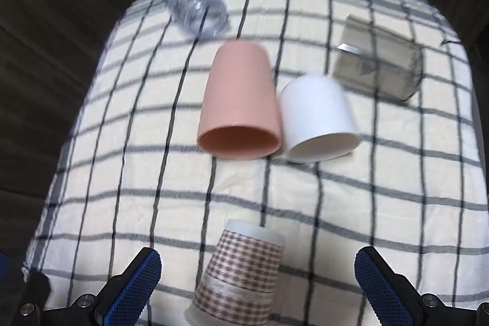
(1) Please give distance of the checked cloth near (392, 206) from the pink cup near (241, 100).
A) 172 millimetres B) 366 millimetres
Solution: A
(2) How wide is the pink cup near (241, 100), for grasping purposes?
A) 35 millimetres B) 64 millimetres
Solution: B
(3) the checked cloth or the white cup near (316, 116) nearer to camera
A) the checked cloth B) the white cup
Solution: B
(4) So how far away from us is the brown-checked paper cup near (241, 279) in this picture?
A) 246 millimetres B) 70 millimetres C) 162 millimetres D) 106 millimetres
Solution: C
